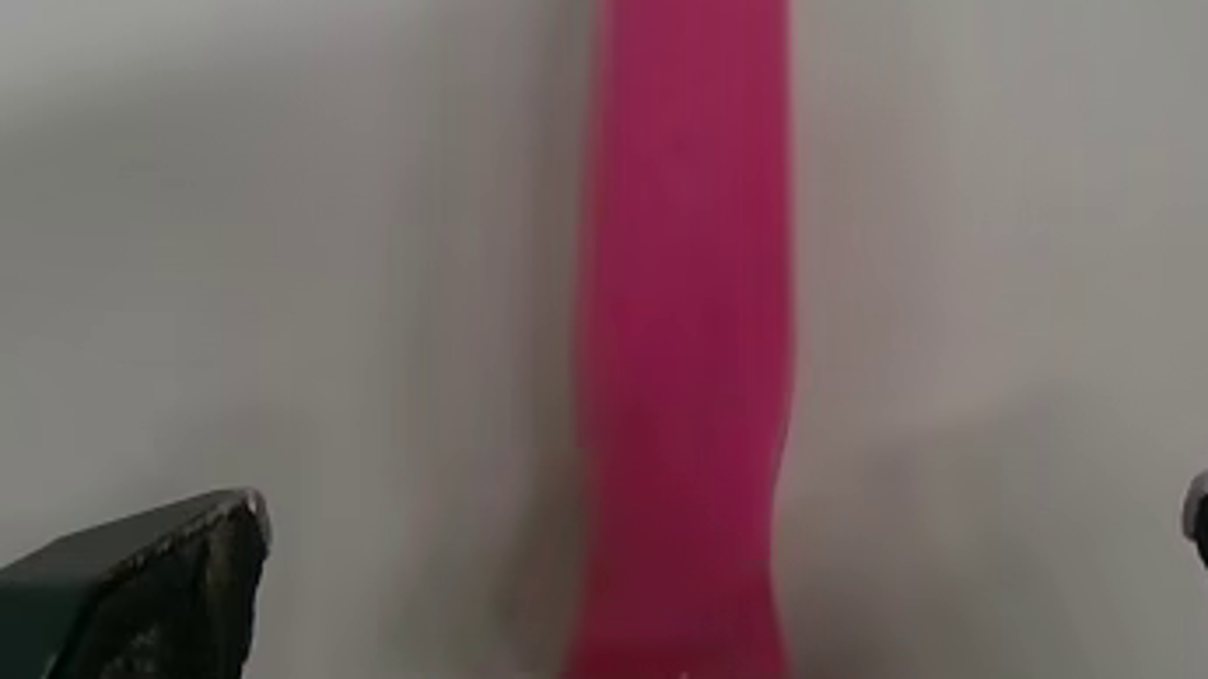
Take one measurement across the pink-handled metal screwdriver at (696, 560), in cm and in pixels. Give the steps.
Actual span ≈ 1.5 cm
Opposite edges: (588, 558), (767, 562)
Span in the image = sqrt((767 - 588)^2 + (562 - 558)^2) = 179 px
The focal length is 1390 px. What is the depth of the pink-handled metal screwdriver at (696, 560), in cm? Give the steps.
Depth = focal length * actual span / span in the image = 1390 * 1.5 / 179 = 11.6 cm
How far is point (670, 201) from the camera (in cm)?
12.6
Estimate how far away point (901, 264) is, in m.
0.14
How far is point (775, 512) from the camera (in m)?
0.12
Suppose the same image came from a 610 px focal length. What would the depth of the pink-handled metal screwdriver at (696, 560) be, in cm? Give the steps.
Depth = focal length * actual span / span in the image = 610 * 1.5 / 179 = 5.1 cm
